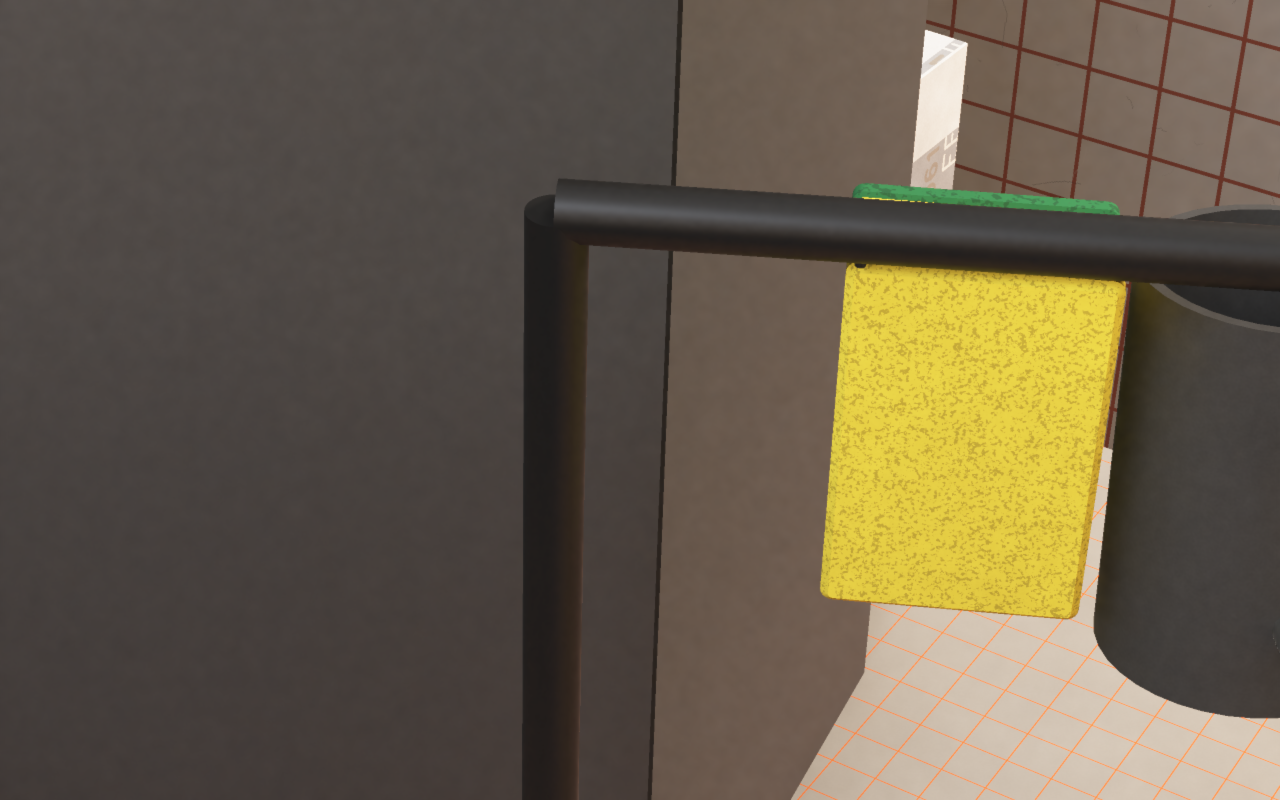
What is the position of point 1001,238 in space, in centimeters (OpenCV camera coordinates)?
(8.1, -3.6, 61.0)

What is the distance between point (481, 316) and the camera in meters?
0.79

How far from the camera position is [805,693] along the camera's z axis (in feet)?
3.59

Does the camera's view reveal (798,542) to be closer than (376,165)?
No

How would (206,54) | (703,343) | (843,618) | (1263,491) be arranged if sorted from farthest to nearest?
(843,618) → (703,343) → (206,54) → (1263,491)

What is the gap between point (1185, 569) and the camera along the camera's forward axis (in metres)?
0.66

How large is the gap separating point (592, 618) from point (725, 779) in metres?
0.17

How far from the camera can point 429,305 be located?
2.563 ft

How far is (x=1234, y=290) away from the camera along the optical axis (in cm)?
69.5

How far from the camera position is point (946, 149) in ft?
4.21

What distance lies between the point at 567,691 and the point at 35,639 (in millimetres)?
200

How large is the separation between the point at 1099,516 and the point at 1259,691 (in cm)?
61.7

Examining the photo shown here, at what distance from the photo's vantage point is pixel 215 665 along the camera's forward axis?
0.83 meters

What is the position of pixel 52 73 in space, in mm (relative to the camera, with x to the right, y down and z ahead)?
(-154, -85, 713)

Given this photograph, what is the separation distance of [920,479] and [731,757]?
0.38 m

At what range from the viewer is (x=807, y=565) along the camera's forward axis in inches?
41.16

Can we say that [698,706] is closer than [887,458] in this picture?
No
